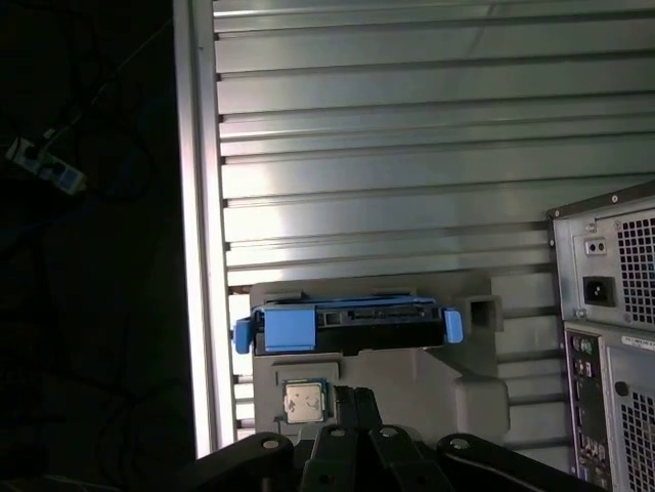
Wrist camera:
Would the processor chip seen at x=303, y=395 make it through a 7 centimetres-wide passage? Write 1 for yes and 0 for no. Answer: 1
What depth does the camera see the processor chip seen at x=303, y=395 at? (Unit: centimeters) Answer: 34.3 centimetres
